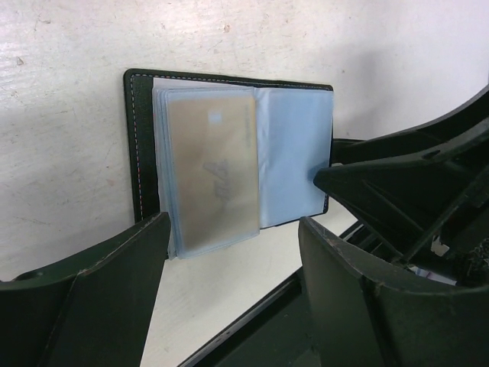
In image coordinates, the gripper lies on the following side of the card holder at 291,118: left.
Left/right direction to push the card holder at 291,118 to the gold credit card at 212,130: left.
